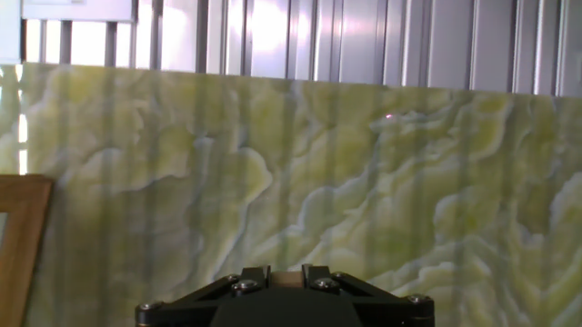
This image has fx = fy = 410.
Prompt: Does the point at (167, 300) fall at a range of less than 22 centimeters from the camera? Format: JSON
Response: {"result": false}

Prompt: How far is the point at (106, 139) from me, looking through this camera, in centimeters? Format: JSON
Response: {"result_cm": 36.9}

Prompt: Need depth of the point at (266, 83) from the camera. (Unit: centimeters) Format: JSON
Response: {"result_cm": 37.0}

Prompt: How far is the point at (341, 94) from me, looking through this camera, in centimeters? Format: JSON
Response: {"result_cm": 37.1}

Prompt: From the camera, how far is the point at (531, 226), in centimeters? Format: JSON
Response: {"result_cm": 37.8}

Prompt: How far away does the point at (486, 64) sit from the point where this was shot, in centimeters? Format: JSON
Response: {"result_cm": 37.5}

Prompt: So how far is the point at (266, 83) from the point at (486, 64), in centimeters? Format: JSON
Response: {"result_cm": 20.1}

